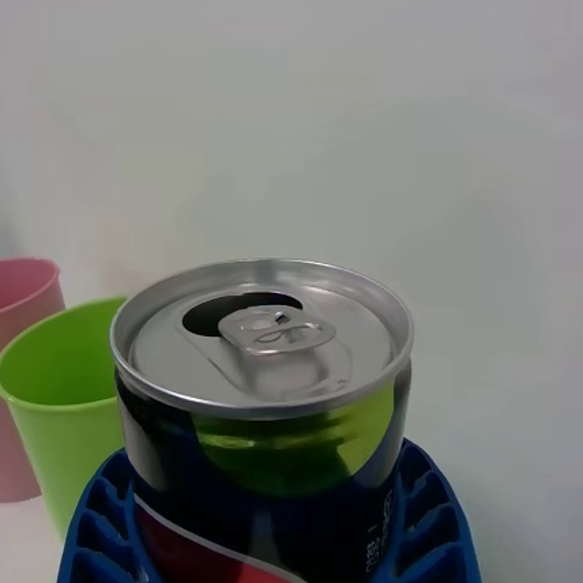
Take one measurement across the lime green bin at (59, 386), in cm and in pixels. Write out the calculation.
True span ≈ 17.8 cm
Edges: (58, 313), (58, 530)
Apparent span = 530 - 313 = 217 px
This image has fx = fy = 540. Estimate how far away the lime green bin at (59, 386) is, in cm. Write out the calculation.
Distance = focal length × true span / apparent span = 540 × 17.8 / 217 = 44.3 cm
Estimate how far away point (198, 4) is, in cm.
38.4
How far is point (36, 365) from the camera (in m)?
0.452
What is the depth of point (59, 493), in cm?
39.1
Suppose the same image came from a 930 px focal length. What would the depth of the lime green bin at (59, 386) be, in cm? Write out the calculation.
Distance = focal length × true span / apparent span = 930 × 17.8 / 217 = 76.3 cm
